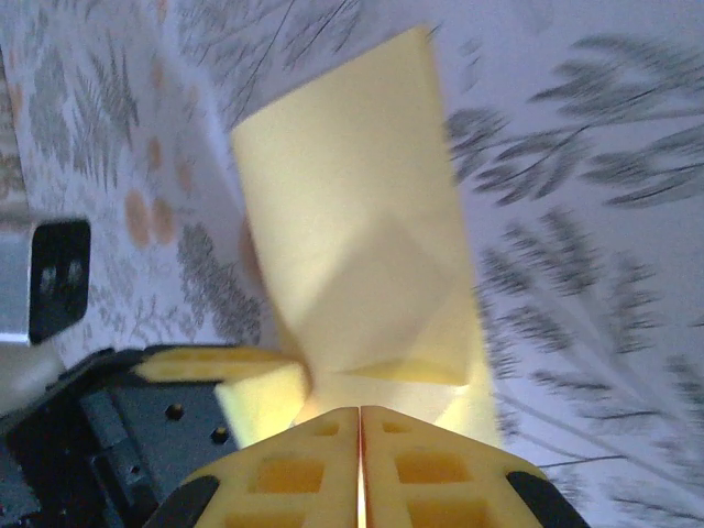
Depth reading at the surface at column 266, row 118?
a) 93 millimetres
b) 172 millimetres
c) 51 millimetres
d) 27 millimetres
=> b)
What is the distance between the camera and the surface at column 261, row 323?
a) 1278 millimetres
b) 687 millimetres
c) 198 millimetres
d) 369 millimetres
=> c)
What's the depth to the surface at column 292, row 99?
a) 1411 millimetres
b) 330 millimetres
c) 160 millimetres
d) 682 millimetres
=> c)
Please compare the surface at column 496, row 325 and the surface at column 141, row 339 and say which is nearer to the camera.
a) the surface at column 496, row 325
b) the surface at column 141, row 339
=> a)
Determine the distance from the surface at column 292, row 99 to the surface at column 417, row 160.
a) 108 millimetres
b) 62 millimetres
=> b)
